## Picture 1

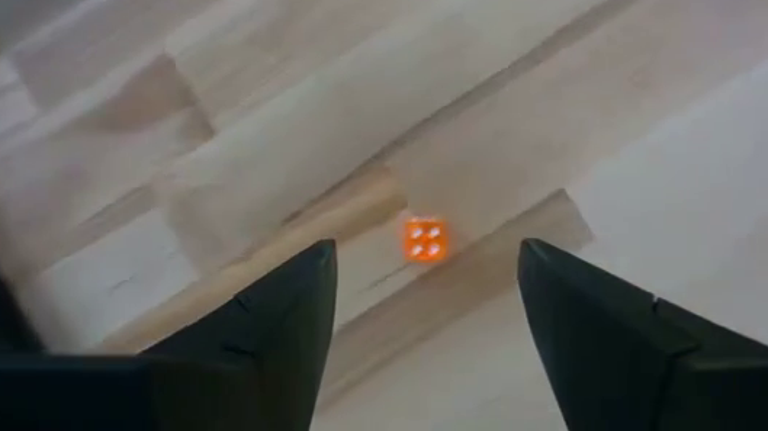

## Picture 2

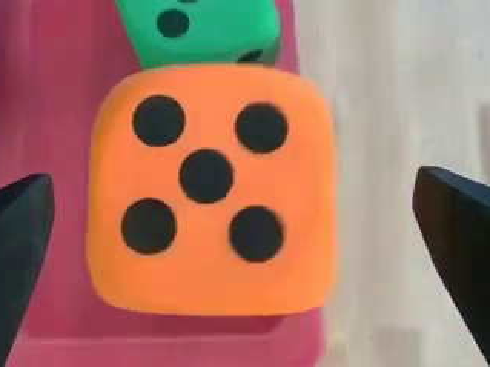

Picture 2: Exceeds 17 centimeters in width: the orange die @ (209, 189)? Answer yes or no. No
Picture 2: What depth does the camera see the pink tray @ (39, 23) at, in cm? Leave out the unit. 35.1
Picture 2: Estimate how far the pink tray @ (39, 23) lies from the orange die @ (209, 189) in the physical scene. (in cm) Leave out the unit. 24.4
